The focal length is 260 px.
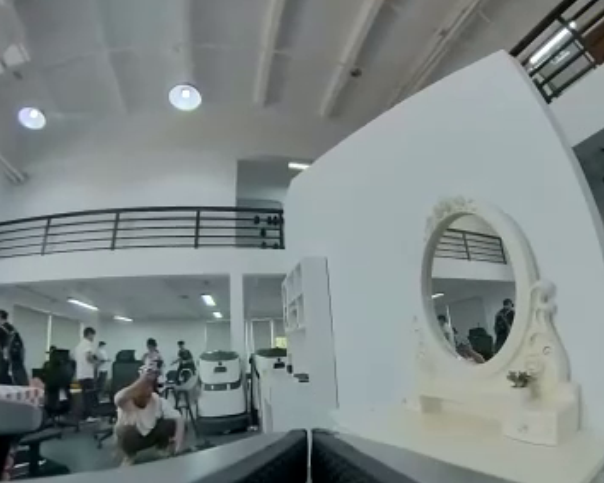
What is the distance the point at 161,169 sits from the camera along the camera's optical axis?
4460mm

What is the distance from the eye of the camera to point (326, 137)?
554.1 cm

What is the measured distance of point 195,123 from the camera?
490.5cm

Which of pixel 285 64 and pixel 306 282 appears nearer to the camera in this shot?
pixel 306 282

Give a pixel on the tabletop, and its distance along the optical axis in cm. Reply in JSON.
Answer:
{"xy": [499, 439], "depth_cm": 44.8}

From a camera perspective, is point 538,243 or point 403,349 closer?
point 538,243

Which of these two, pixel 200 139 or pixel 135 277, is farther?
pixel 200 139

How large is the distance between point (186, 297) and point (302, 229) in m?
2.67

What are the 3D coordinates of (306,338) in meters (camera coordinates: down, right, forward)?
(0.838, 0.034, 2.101)

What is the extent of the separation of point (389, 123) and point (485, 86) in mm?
675

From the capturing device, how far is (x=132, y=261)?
11.996 ft

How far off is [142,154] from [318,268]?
14.042ft

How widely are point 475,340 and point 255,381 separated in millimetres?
2857

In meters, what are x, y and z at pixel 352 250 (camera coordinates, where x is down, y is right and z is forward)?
(0.056, 0.363, 1.838)

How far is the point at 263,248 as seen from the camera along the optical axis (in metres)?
4.13

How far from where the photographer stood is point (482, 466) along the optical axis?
13.86 inches

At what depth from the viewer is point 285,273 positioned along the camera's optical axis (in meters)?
4.04

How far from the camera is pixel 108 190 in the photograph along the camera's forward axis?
161.49 inches
